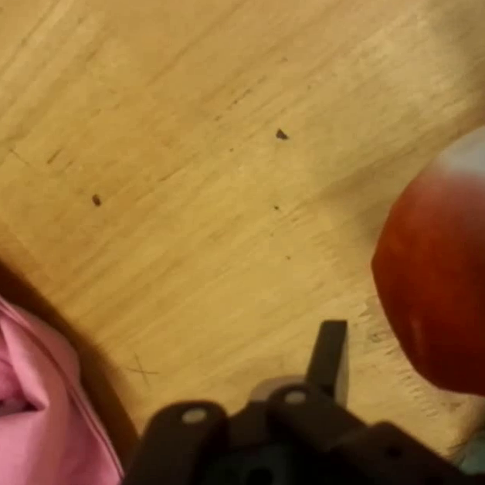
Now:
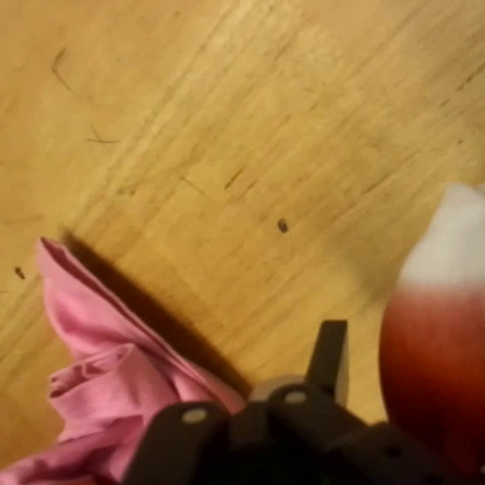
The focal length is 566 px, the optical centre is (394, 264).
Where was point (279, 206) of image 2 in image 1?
[93, 183]
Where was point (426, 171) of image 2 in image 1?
[207, 169]
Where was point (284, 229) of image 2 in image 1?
[98, 203]
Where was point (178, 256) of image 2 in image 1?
[10, 215]
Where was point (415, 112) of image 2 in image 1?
[197, 121]
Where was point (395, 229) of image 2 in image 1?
[185, 213]
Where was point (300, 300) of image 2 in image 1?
[113, 262]
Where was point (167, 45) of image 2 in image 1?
out of view
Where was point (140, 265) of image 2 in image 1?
out of view
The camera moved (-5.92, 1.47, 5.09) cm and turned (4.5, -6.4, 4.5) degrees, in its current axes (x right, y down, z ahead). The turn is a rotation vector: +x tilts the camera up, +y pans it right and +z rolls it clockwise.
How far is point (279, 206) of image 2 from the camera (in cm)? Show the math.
Same point in image 1: (93, 183)
Lens distortion: small
With the camera's turn undone = (93, 183) rotated by (-4.5, 6.4, -4.5) degrees = (168, 251)
Shift in x = 168 − 279 = -111 px
Pixels from centre = 168 − 394 = -226 px
Depth = (focal length × move right − pixels from centre × move ahead) / shift = (566 × (-5.92) − (-226) × 5.09) / (-111) = (-3350.72 − (-1150.34)) / (-111) = -2200.38 / (-111) = 19.8 cm
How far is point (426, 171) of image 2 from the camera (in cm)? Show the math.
Same point in image 1: (207, 169)
Lens distortion: small
With the camera's turn undone = (207, 169) rotated by (-4.5, 6.4, -4.5) degrees = (271, 228)
Shift in x = 271 − 426 = -155 px
Pixels from centre = 271 − 394 = -123 px
Depth = (focal length × move right − pixels from centre × move ahead) / shift = (566 × (-5.92) − (-123) × 5.09) / (-155) = (-3350.72 − (-626.07)) / (-155) = -2724.65 / (-155) = 17.6 cm
